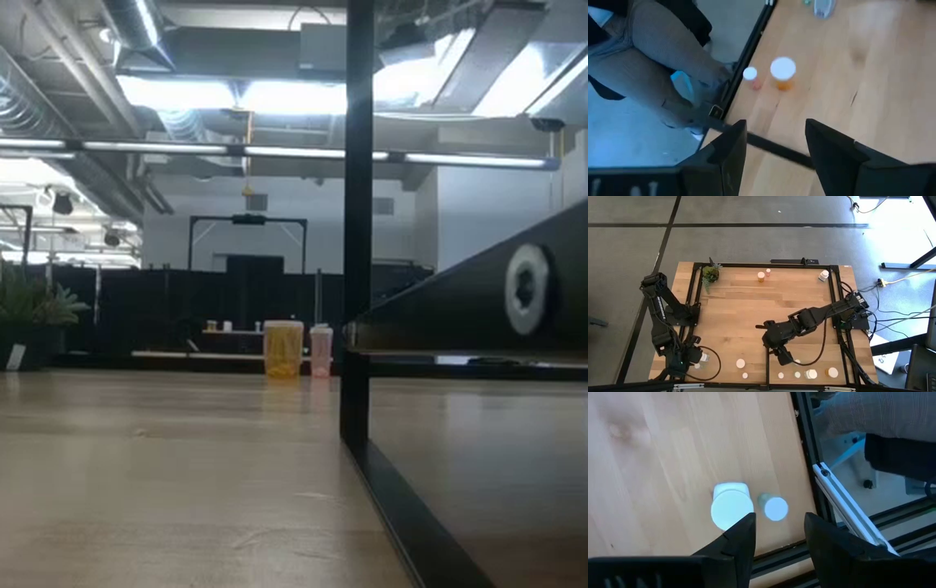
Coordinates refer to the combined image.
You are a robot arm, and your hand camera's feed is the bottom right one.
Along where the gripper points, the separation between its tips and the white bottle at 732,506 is 5 cm.
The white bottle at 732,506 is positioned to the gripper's left.
